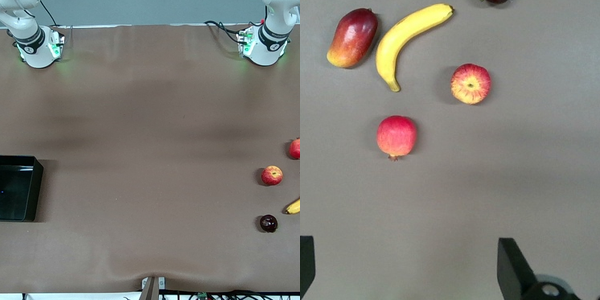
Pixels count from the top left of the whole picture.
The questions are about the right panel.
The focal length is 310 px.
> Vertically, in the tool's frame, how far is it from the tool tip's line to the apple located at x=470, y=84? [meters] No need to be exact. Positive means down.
-0.12
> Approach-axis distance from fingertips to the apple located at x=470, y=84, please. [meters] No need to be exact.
0.41
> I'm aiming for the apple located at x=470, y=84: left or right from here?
right
